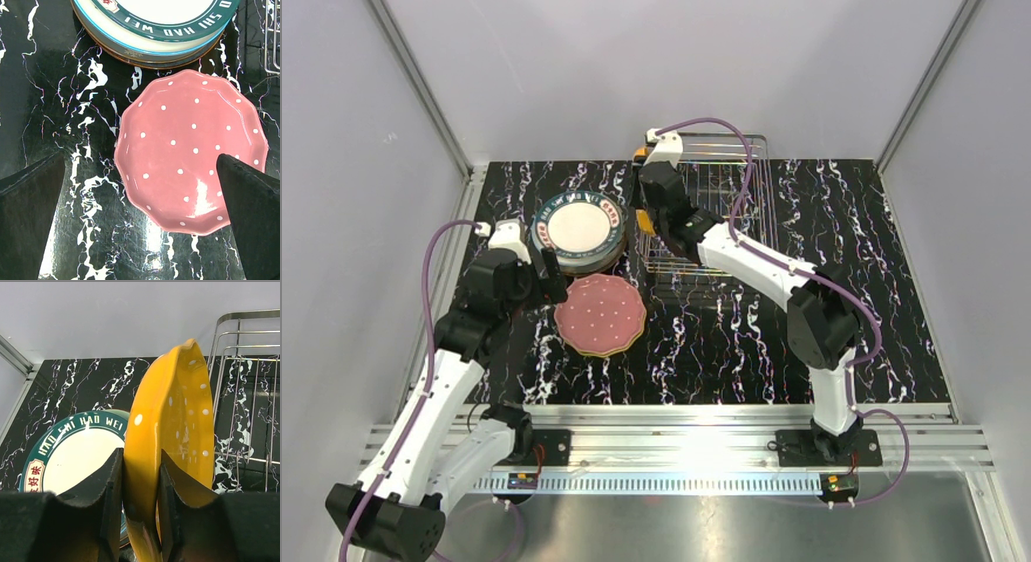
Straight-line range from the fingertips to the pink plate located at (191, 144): 187 mm.
